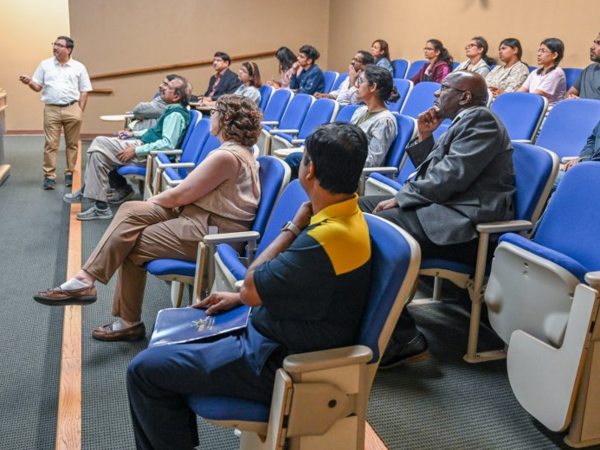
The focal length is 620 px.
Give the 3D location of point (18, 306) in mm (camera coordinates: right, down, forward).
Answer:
(-1279, 373, 2908)

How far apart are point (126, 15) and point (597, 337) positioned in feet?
26.2

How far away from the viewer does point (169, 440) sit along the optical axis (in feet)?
4.88

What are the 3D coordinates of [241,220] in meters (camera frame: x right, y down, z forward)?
(-0.22, -0.02, 2.41)

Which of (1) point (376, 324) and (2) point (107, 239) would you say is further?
(2) point (107, 239)

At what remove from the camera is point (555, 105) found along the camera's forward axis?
3.35m

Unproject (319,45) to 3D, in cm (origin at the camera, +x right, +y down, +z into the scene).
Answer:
(28, -261, 910)

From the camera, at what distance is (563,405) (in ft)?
5.53

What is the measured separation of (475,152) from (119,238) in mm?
1343

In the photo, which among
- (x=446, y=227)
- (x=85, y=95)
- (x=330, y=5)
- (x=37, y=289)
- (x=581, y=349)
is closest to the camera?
(x=581, y=349)

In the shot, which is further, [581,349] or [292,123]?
[292,123]

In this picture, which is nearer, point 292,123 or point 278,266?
point 278,266

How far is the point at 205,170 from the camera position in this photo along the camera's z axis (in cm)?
236

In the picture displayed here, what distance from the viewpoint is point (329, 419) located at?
134 centimetres

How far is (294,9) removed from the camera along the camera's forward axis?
8.91 metres

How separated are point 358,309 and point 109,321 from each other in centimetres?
167

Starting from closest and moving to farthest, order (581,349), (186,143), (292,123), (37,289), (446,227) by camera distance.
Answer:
(581,349) → (446,227) → (37,289) → (186,143) → (292,123)

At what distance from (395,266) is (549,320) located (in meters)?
0.72

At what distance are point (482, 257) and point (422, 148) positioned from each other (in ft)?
2.52

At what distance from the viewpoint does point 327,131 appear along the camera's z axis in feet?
4.80

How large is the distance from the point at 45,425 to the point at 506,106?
289 centimetres

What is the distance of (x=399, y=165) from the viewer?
3229 mm

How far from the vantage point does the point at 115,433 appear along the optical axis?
194cm
